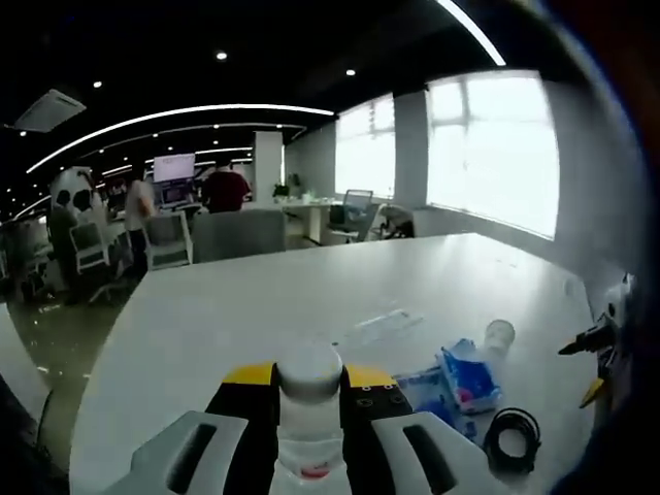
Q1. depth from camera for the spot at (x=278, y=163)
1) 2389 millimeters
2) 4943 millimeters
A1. 2) 4943 millimeters

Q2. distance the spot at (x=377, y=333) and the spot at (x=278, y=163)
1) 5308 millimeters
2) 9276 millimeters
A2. 1) 5308 millimeters

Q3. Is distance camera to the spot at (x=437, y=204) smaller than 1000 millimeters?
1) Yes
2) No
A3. 2) No

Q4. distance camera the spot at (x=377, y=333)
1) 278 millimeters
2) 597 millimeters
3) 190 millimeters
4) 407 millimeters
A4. 4) 407 millimeters

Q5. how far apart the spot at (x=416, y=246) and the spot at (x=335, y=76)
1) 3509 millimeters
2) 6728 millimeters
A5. 1) 3509 millimeters

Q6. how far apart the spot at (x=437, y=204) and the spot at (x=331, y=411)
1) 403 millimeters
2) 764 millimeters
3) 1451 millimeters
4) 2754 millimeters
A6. 4) 2754 millimeters

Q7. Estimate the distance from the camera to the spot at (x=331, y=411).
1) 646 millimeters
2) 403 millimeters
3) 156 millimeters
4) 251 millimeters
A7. 4) 251 millimeters

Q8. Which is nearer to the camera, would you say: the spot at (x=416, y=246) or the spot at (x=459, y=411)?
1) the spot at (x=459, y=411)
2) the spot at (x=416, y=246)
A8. 1) the spot at (x=459, y=411)

